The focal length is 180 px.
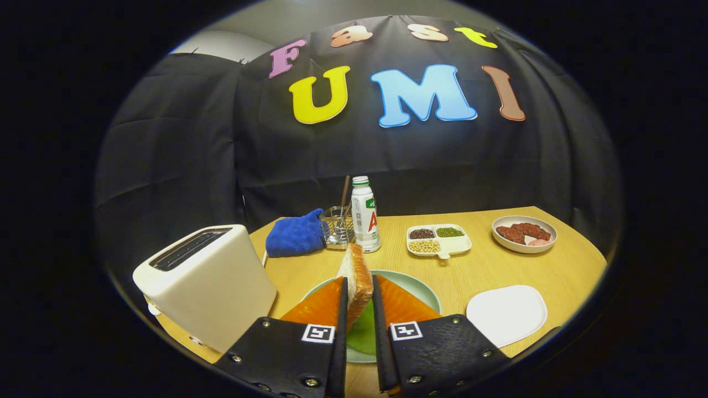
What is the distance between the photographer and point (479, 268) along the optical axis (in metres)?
0.29

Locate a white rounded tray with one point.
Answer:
(506, 314)

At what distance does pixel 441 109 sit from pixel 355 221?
52.3 cm

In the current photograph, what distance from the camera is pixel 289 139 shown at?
725 millimetres

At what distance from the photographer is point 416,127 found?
551mm

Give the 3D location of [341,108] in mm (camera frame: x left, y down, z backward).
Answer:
(70, -444, -620)

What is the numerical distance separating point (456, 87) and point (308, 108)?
61.2 cm

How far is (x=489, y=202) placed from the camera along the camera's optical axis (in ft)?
1.83

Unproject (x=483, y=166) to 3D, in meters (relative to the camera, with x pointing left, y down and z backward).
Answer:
(-0.441, -0.162, -0.523)

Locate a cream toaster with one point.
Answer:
(208, 284)

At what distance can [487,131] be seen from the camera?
47.0 centimetres

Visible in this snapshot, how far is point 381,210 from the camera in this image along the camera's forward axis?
0.69 metres

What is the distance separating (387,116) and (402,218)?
0.43m

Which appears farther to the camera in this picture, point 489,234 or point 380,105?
point 380,105

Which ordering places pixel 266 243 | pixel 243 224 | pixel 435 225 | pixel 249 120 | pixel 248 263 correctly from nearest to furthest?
pixel 248 263
pixel 266 243
pixel 435 225
pixel 249 120
pixel 243 224

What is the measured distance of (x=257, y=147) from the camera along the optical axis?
787 millimetres

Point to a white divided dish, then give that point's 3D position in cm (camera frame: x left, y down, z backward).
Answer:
(438, 241), at (-20.0, 10.2, -42.0)

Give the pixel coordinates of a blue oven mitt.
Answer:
(295, 234)

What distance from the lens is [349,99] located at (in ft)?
1.96

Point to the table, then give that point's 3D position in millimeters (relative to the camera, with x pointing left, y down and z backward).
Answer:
(487, 276), at (-248, 156, -260)

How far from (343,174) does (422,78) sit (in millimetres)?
541

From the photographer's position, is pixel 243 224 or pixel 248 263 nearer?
pixel 248 263

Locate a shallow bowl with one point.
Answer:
(525,234)
